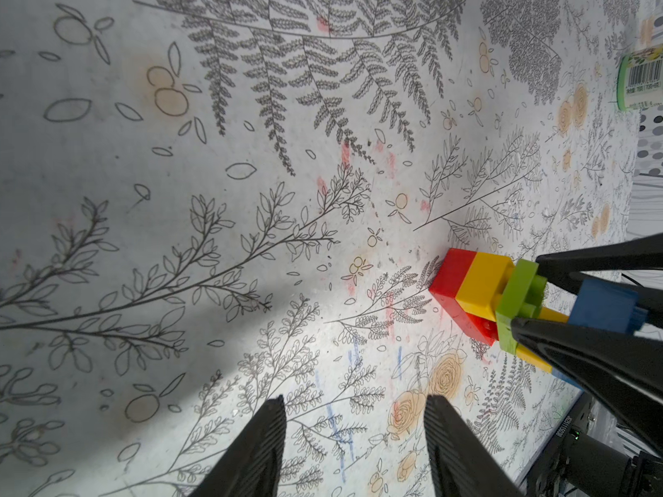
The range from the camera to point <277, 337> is 12.0 centimetres.
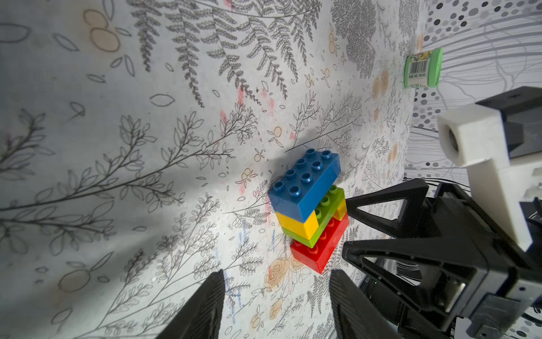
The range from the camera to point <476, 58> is 47.1 centimetres.
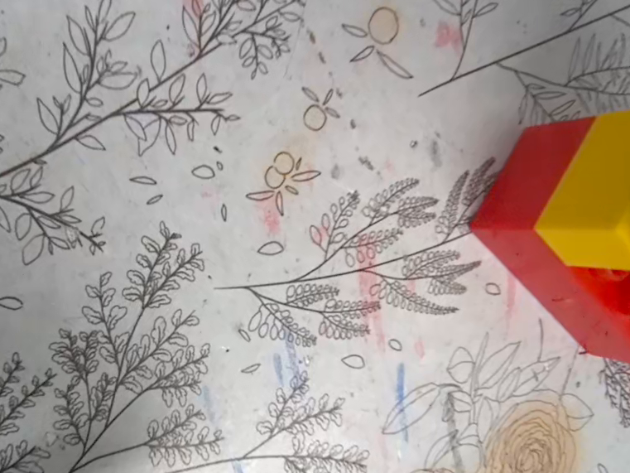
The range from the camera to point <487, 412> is 17.6 centimetres.
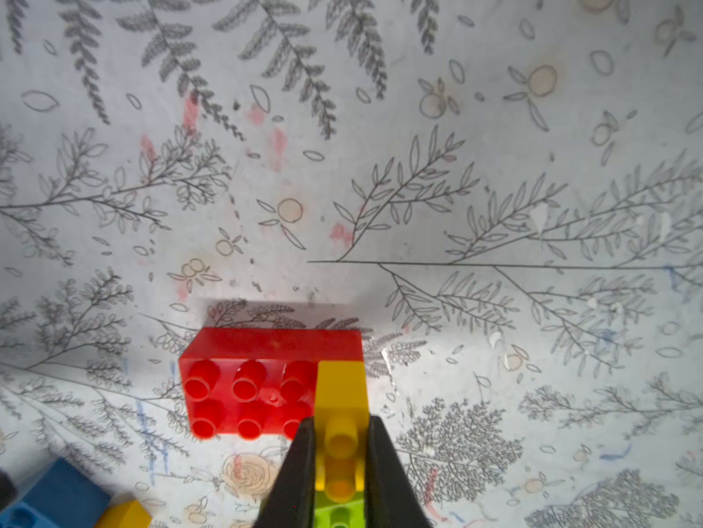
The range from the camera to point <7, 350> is 11.6 centimetres.
